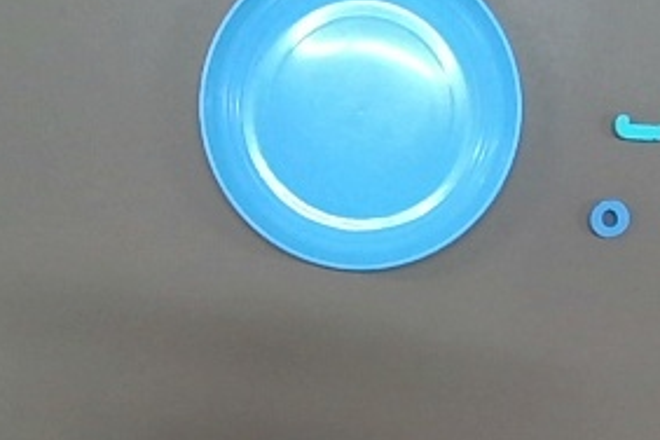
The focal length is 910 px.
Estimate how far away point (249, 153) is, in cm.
57.1
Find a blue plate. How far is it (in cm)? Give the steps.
Position in the image: (359, 78)
Opposite edges: (200, 107), (520, 107)
Size in pixels = 520 - 200 = 320 px
Actual size ~ 19.6 cm
Distance from the camera = focal length * actual size / size in pixels = 910 * 19.6 / 320 = 55.7 cm
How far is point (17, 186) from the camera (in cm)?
58.4
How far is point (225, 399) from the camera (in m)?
0.61
